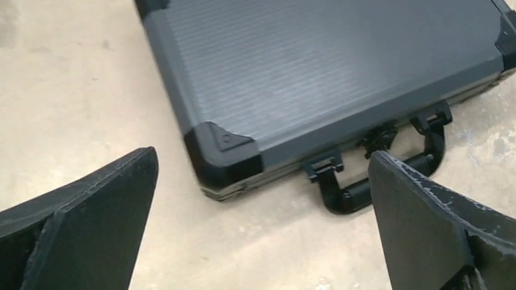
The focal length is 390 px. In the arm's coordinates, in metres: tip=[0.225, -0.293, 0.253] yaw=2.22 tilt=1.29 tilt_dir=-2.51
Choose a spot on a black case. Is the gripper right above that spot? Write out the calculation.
Black case: pixel (326, 33)
Going straight down, the gripper lands at: (253, 230)
Error right in the image ≈ 0.057 m
Error up in the image ≈ 0.154 m
Image right, in the arm's axes = (cos(yaw), sin(yaw)) = (cos(2.22), sin(2.22)) = (-0.605, 0.797)
Image up, in the arm's axes = (-sin(yaw), cos(yaw)) = (-0.797, -0.605)
Move = error right × image right + error up × image up = 0.057 × (-0.605, 0.797) + 0.154 × (-0.797, -0.605) = (-0.157, -0.048) m
Target = tip + move = (0.225, -0.293) + (-0.157, -0.048) = (0.068, -0.341) m
Length of the move = √((-0.157)² + (-0.048)²) = 0.164 m
Lined up (within 0.02 m)? 0.164 ≥ 0.02, so no
